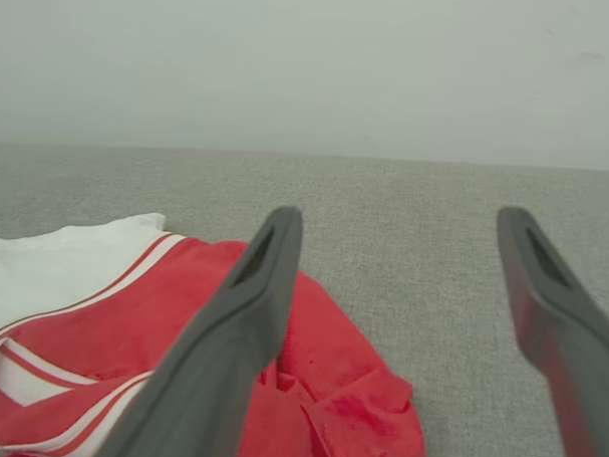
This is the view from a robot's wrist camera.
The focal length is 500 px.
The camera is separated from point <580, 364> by 67 mm.
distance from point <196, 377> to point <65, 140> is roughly 821 mm
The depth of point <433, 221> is 382 mm.
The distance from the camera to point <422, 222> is 381 mm.
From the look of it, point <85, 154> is 576 mm from the camera.
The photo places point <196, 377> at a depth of 74 mm.
